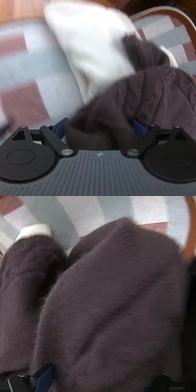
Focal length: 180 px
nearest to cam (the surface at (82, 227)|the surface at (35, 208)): The surface at (35, 208)
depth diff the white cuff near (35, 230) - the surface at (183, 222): 8.5 cm
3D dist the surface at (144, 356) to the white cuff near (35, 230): 36.7 cm
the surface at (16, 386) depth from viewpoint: 7.3 cm
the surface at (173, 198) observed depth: 29.1 cm
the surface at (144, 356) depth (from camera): 9.5 cm
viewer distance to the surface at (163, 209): 30.8 cm
